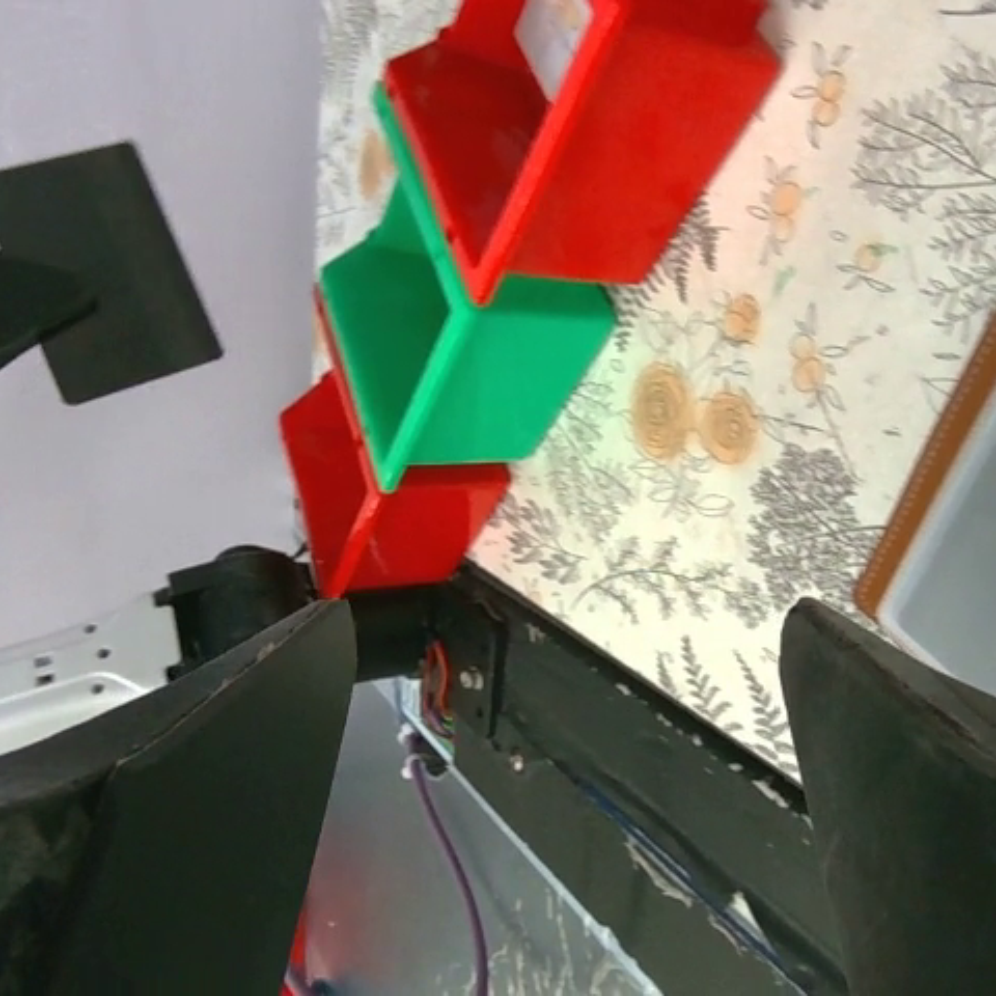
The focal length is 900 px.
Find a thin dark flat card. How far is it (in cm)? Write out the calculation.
Position in the image: (96, 272)
Edge pixels: (51, 158), (146, 382)
Size in pixels = sqrt((146 - 51)^2 + (382 - 158)^2) = 243 px
Physical size ≈ 8.1 cm
Depth = focal length * physical size / size in pixels = 900 * 8.1 / 243 = 30.0 cm
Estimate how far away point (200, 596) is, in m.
0.484
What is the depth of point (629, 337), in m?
0.384
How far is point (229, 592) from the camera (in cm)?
48.5
